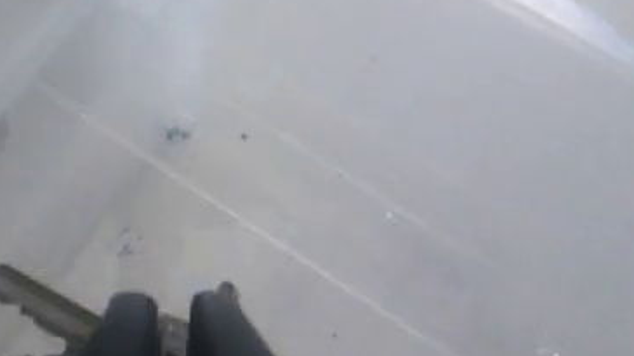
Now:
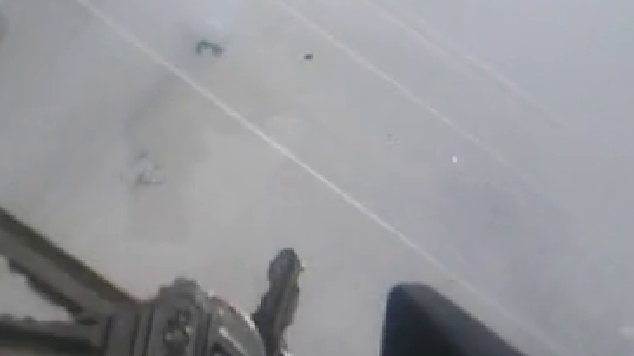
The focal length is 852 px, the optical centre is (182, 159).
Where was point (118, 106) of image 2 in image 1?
[104, 190]
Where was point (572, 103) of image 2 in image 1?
[478, 165]
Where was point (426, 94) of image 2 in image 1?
[358, 165]
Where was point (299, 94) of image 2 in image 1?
[253, 171]
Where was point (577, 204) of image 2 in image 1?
[487, 248]
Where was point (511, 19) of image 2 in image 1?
[424, 100]
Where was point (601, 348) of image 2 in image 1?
out of view
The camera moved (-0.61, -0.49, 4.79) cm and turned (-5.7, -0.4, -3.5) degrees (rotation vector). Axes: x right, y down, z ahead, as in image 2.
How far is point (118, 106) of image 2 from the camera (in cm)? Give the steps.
In image 1: (104, 190)
Lens distortion: small
Without the rotation = (104, 190) rotated by (5.7, 0.4, 3.5) degrees = (111, 101)
Disparity in x = 111 − 118 = -7 px, too small to triangulate
Depth ≈ 23.4 cm
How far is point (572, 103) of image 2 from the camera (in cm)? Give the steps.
In image 1: (478, 165)
Lens distortion: small
Without the rotation = (478, 165) rotated by (5.7, 0.4, 3.5) degrees = (487, 98)
Disparity in x = 487 − 572 = -85 px
Pixels from centre = 487 − 182 = 305 px
Depth = (focal length × move right − pixels from centre × move ahead) / disparity = (852 × (-0.61) − 305 × 4.79) / (-85) = (-519.72 − 1460.95) / (-85) = -1980.67 / (-85) = 23.3 cm
